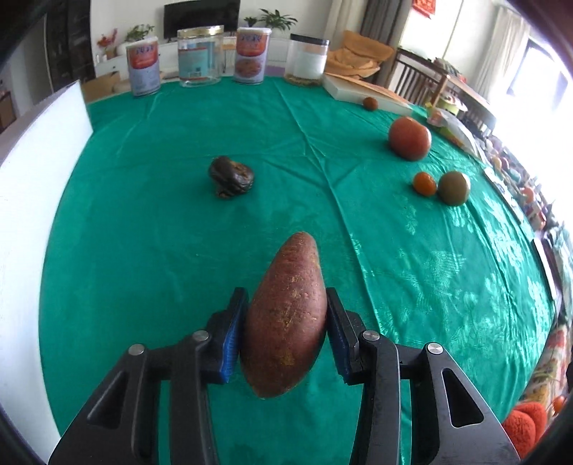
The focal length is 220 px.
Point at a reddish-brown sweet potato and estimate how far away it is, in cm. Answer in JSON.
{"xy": [287, 315], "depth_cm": 8.5}
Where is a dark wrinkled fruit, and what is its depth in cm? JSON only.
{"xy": [232, 175], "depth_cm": 16.3}
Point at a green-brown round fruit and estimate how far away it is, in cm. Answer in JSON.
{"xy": [454, 187], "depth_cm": 21.6}
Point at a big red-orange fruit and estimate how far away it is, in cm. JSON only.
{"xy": [409, 138], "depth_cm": 24.2}
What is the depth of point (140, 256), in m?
0.140
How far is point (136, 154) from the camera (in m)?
0.200
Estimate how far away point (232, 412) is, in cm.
9.6
